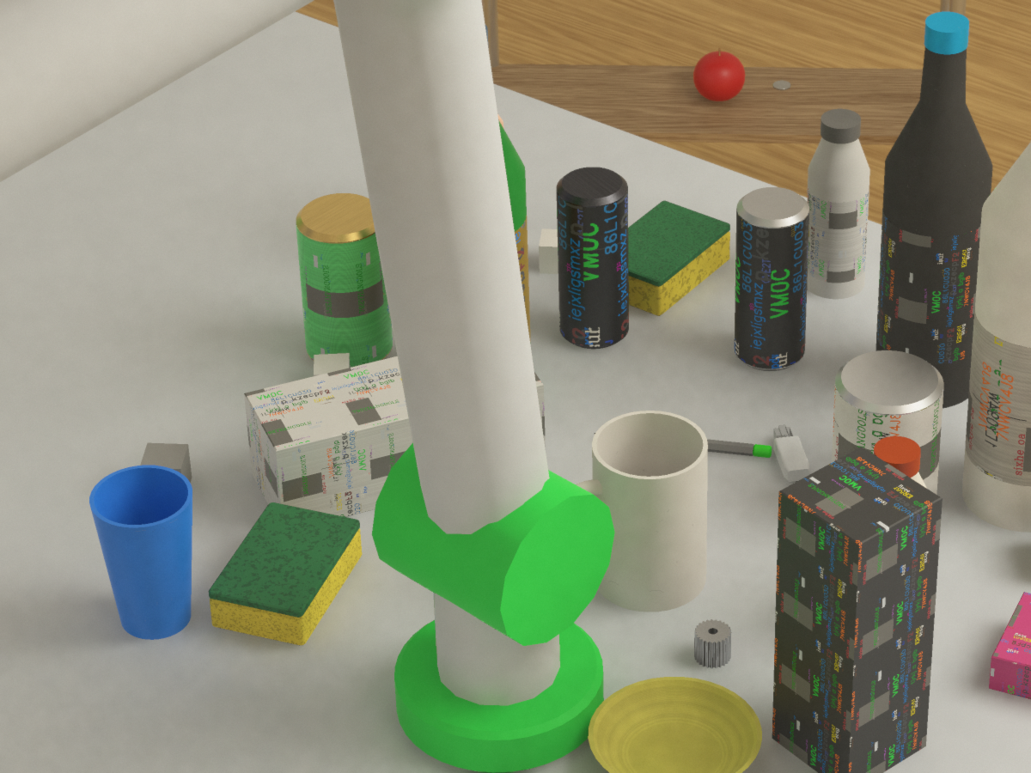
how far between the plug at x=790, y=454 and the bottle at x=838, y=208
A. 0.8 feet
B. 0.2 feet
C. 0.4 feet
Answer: A
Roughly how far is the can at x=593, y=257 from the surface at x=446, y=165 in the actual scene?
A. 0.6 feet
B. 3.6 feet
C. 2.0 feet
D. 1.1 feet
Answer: C
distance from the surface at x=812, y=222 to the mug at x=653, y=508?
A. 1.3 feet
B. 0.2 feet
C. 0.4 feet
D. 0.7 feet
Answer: A
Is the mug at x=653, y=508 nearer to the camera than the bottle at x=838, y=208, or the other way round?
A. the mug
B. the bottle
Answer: A
